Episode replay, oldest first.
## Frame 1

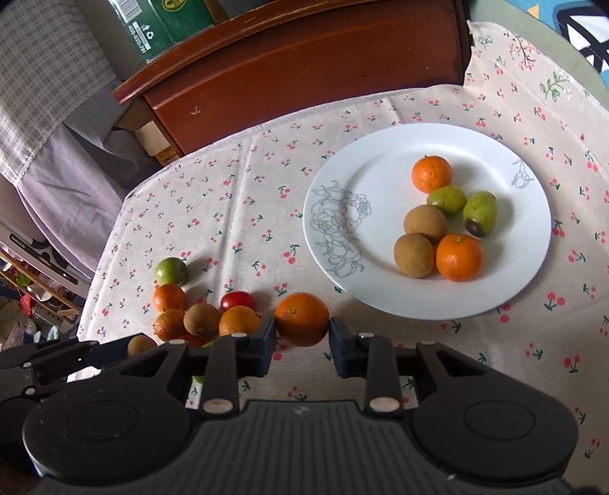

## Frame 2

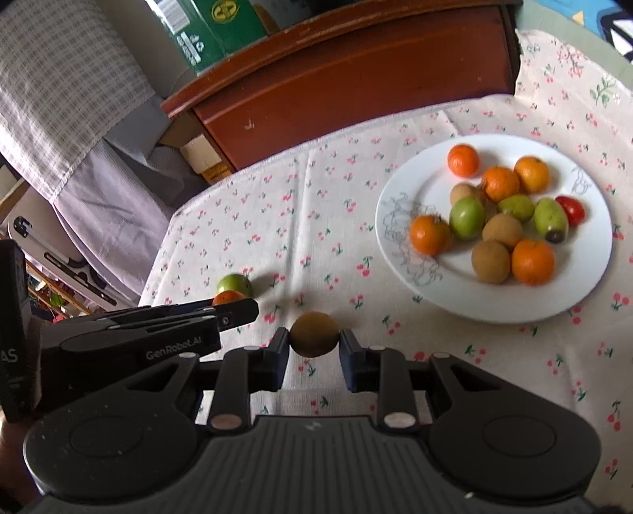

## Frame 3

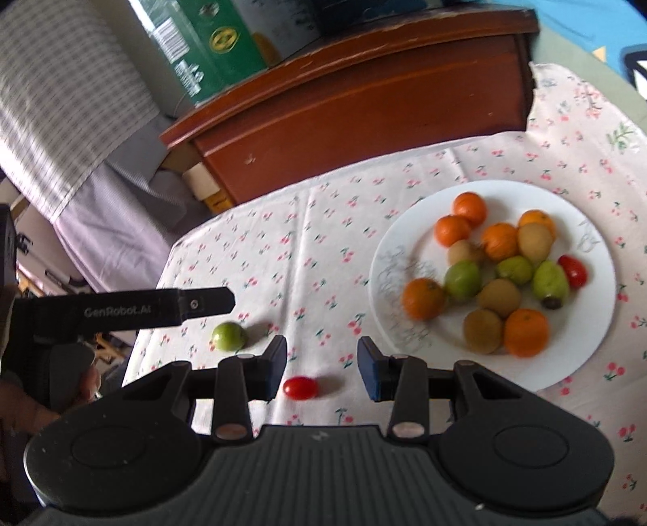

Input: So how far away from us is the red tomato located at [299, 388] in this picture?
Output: 20.6 cm.
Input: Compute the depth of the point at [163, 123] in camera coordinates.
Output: 57.8 cm.
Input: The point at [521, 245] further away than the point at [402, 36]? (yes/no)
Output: No.
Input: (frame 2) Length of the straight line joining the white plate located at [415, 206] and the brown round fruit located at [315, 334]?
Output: 15.8 cm.
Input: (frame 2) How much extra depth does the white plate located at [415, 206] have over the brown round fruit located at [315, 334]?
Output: 10.2 cm.
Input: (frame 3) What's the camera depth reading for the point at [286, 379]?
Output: 23.0 cm.
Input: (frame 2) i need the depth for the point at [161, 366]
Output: 7.8 cm.
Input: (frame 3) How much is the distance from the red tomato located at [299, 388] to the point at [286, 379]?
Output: 2.7 cm.
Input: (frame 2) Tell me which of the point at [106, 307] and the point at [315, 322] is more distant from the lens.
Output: The point at [106, 307].
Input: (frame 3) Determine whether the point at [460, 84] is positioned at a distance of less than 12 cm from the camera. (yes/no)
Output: No.
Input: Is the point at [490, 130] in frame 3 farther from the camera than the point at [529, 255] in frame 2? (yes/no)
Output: Yes.
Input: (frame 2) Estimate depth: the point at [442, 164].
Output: 25.2 cm.
